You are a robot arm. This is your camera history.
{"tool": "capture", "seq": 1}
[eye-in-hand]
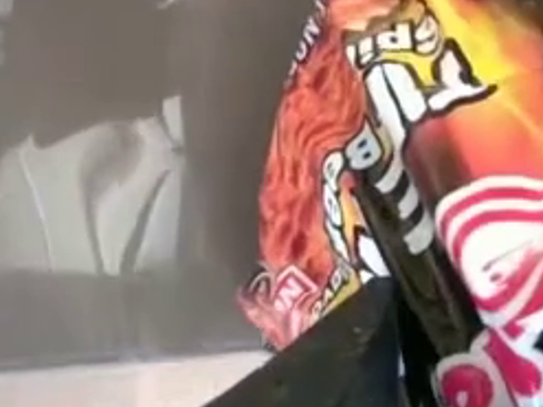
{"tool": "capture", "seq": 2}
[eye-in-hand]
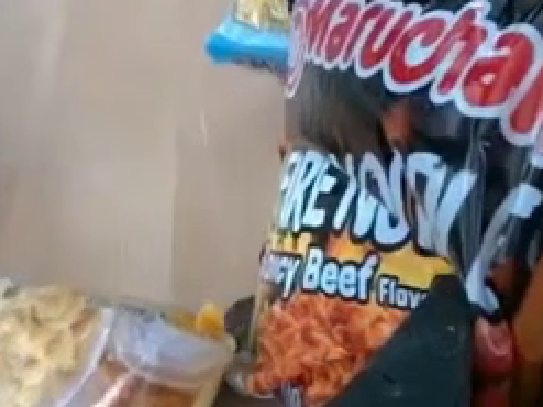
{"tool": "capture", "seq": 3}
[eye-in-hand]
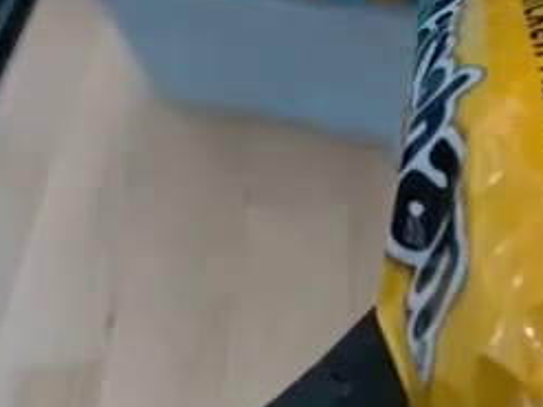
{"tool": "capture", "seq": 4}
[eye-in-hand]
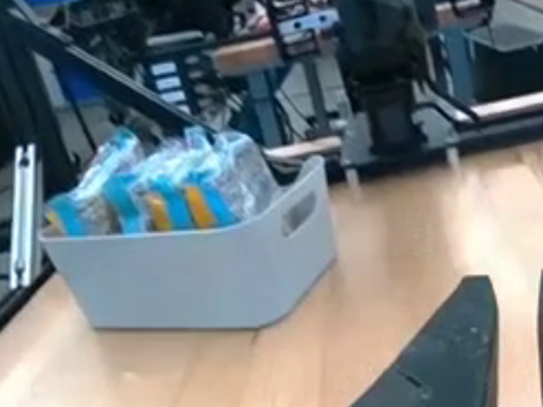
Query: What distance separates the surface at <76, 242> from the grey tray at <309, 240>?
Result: I'd say 163 millimetres.
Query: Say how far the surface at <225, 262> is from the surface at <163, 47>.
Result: Somewhere around 1902 millimetres.
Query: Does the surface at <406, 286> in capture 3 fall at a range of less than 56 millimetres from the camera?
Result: No.
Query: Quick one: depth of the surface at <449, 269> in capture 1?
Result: About 84 millimetres.
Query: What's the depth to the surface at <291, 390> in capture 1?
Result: Maybe 72 millimetres.
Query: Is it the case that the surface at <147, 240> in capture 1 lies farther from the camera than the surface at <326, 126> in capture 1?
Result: Yes.
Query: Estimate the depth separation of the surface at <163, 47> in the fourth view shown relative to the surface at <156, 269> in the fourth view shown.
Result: by 1781 millimetres
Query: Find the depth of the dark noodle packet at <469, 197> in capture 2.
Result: Close to 91 millimetres.
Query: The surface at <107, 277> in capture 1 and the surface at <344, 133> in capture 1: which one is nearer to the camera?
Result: That would be the surface at <344, 133> in capture 1.
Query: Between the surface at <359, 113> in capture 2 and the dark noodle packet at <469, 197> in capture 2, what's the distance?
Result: I'd say 32 millimetres.
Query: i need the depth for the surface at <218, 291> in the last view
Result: 520 millimetres or so.
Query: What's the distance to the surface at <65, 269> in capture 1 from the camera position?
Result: Maybe 200 millimetres.
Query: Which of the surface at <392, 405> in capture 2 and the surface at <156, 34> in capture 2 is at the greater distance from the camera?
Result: The surface at <156, 34> in capture 2 is farther.
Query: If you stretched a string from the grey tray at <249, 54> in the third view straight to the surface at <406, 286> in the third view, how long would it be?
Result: Approximately 255 millimetres.
